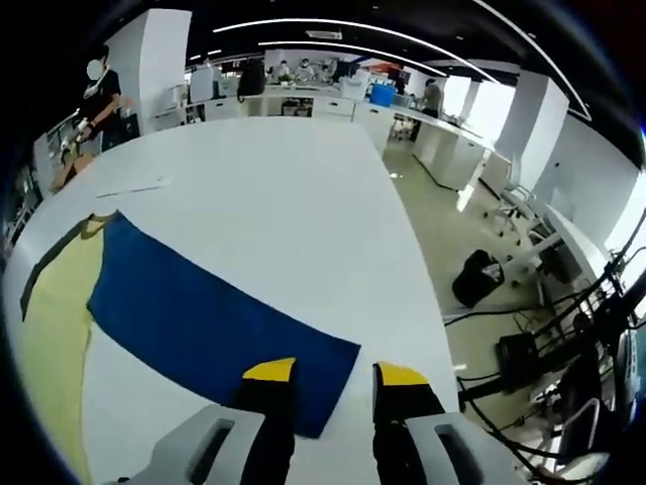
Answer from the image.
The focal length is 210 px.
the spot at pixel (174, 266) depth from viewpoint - 0.195 meters
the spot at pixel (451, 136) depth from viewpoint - 1.901 meters
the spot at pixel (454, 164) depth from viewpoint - 2.042 meters
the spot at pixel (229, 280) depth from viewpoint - 0.200 meters
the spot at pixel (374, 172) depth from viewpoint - 0.414 meters
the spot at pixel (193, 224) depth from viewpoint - 0.246 meters
